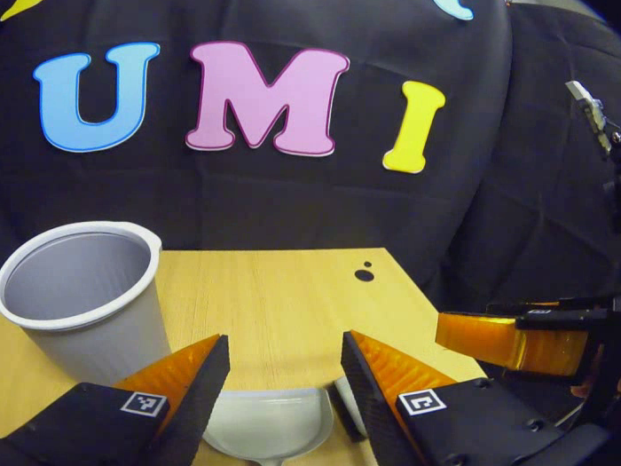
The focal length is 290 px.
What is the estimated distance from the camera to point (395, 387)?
0.285 ft

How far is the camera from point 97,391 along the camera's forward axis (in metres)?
0.061

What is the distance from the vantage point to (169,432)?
0.054 m

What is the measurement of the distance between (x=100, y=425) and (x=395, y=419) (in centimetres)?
8.8

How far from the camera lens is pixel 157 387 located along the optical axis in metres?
0.079

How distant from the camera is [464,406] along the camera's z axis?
0.064 m

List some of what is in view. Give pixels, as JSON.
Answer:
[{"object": "white cup-shaped container", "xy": [85, 304]}, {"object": "wooden desktop", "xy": [280, 296]}, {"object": "white dustpan", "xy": [267, 429]}]

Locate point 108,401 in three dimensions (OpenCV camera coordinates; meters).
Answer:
(-0.063, 0.061, 0.058)

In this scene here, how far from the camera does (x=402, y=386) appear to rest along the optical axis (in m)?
0.087

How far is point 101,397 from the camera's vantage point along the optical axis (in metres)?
0.059

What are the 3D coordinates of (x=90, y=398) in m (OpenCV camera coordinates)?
(-0.070, 0.062, 0.056)

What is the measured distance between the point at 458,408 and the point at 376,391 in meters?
0.032

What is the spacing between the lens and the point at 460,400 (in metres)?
0.067
